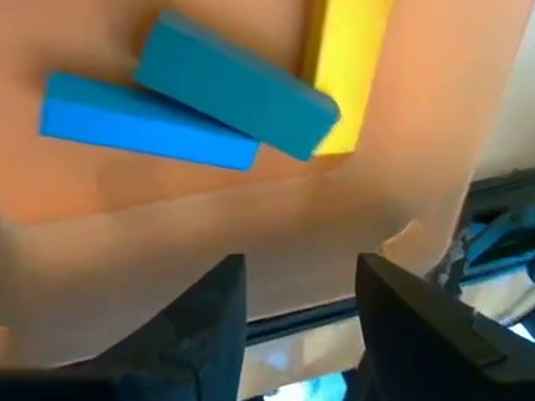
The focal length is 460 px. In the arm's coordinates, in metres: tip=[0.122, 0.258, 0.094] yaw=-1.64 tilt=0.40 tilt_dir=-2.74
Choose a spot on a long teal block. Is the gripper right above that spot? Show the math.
Long teal block: at (198, 68)
Spot straight below the gripper: (255, 117)
Gap right in the image ≈ -0.018 m
Gap up in the image ≈ 0.017 m
Image right, in the arm's axes = (cos(yaw), sin(yaw)) = (cos(-1.64), sin(-1.64)) = (-0.069, -0.998)
Image up, in the arm's axes = (-sin(yaw), cos(yaw)) = (0.998, -0.069)
Move = gap right × image right + gap up × image up = -0.018 × (-0.069, -0.998) + 0.017 × (0.998, -0.069) = (0.018, 0.017) m
New position = tip + move = (0.122, 0.258) + (0.018, 0.017) = (0.140, 0.275) m
Distance to move = √(0.018² + 0.017²) = 0.025 m
Lined up (within 0.02 m)? 0.025 ≥ 0.02, so no
